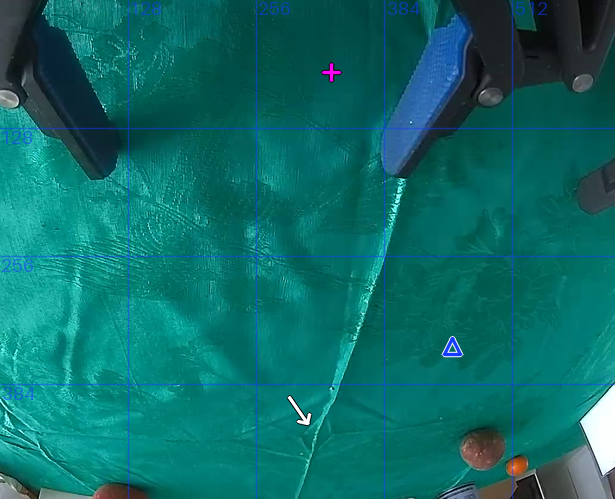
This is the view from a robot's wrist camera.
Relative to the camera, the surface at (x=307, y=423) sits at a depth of 0.221 m.
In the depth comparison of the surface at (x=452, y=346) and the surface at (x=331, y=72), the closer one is the surface at (x=331, y=72).
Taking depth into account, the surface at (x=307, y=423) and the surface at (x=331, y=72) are 0.203 m apart.
